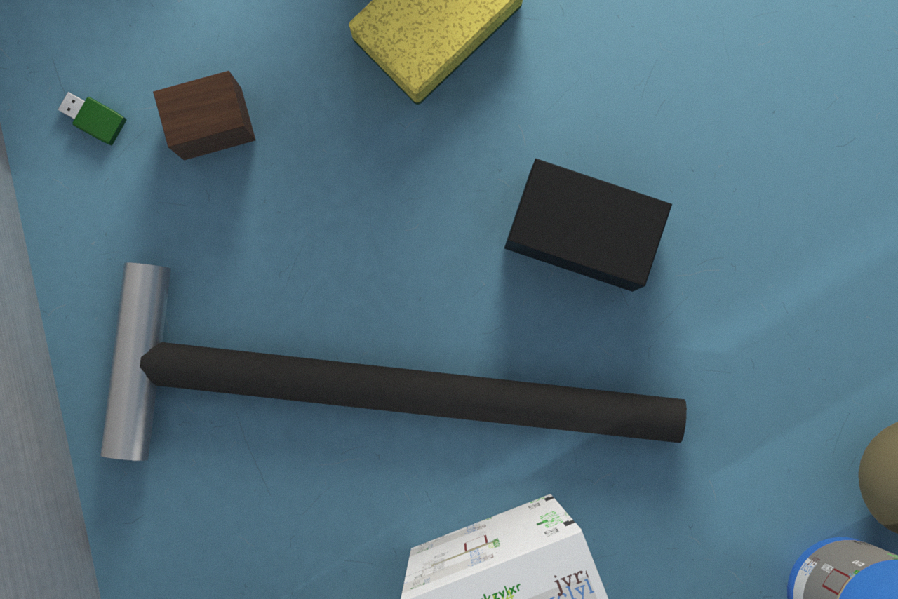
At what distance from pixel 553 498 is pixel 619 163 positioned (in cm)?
19.8

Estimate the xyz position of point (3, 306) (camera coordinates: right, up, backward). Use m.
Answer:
(-0.237, -0.004, -0.745)

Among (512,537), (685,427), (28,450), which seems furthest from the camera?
(685,427)

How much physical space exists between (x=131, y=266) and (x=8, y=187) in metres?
0.089

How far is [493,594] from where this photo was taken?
61.9 centimetres

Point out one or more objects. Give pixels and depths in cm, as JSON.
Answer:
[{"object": "block", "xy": [204, 116], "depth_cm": 76.9}, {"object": "plug", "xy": [93, 118], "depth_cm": 80.8}]

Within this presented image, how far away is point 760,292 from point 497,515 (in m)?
0.199

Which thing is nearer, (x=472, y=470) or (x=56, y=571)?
(x=56, y=571)

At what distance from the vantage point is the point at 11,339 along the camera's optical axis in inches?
29.33

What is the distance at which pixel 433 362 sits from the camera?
0.810 meters

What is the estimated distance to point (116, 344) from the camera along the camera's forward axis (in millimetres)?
789

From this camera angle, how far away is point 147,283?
0.786m

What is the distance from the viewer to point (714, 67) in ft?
2.689

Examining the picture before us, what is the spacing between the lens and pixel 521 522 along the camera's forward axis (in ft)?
2.380

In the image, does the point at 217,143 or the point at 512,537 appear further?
the point at 217,143

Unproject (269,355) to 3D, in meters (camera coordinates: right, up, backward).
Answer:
(-0.102, -0.032, -0.793)

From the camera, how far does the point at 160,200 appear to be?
815 millimetres

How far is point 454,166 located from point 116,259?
204 millimetres
